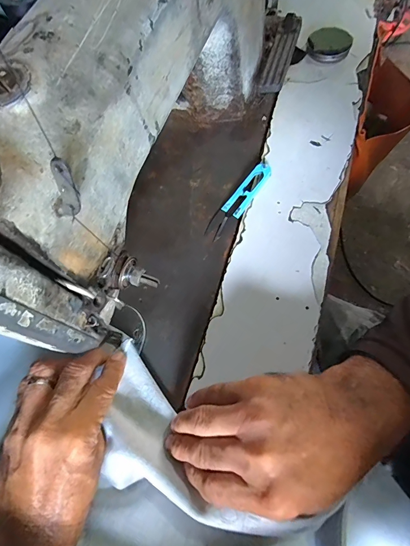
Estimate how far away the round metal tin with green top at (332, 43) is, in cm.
43.0
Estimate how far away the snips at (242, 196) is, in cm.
36.7
